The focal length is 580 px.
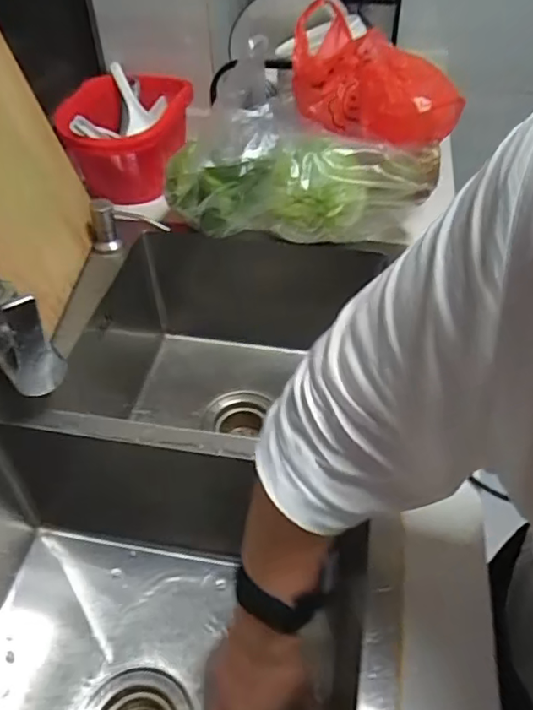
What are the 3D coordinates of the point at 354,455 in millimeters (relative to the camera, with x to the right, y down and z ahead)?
(52, 59, 342)

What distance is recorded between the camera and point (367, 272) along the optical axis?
1.234 metres

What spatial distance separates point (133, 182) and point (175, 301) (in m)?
0.316

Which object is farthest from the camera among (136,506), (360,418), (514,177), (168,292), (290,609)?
(168,292)

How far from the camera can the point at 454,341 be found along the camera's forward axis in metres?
0.268

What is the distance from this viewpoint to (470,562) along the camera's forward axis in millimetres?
471

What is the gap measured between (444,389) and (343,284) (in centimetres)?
95.5

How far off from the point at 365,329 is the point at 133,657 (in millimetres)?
462

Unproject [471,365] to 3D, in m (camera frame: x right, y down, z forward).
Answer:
(0.096, 0.005, 0.273)

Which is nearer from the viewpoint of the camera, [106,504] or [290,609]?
[290,609]

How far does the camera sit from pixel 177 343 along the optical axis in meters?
0.887

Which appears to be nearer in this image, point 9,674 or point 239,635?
point 239,635

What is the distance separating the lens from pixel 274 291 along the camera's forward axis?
3.895 feet

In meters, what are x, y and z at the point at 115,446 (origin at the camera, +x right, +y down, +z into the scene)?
(-0.145, 0.087, 0.556)

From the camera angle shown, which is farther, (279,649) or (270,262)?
(270,262)

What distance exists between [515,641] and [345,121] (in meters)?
0.616

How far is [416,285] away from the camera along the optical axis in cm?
28.2

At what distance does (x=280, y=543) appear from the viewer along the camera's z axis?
0.392 meters

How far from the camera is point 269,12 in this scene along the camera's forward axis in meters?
0.877

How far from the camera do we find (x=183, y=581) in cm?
64.1

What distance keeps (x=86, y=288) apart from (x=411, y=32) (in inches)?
33.09

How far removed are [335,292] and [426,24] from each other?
548 millimetres

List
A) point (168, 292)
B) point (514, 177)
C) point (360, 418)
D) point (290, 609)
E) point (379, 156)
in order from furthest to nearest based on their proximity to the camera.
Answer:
point (168, 292) > point (379, 156) > point (290, 609) > point (360, 418) > point (514, 177)
